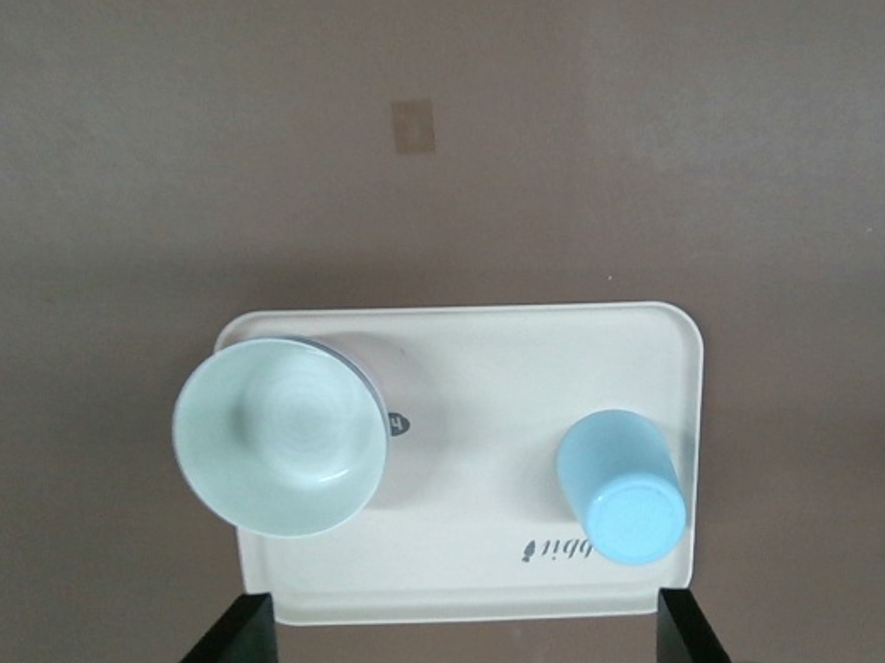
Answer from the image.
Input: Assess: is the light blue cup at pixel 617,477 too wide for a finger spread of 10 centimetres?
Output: No.
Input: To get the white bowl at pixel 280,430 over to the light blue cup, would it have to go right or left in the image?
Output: right
